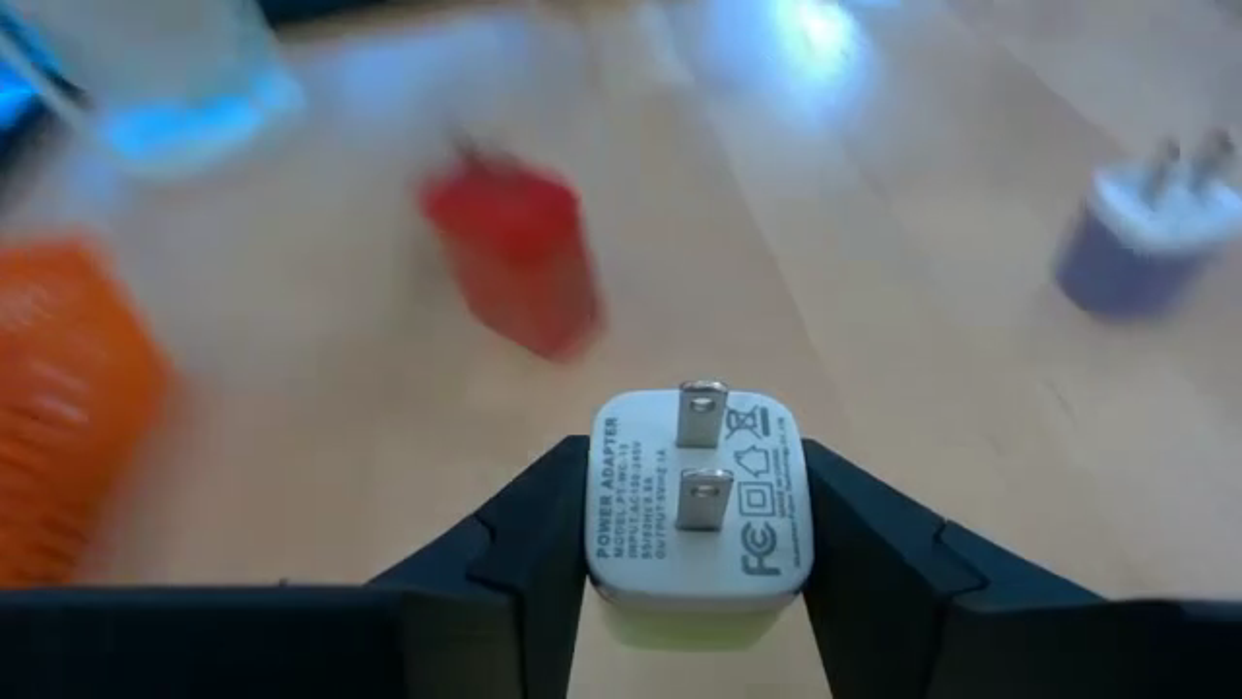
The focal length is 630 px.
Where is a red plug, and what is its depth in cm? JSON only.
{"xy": [515, 261], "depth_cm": 17.3}
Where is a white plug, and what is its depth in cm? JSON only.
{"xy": [695, 509], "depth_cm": 8.6}
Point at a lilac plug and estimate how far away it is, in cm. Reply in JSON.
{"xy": [1136, 245], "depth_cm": 16.7}
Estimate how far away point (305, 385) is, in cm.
21.9
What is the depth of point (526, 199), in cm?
17.5
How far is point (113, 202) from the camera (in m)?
0.322
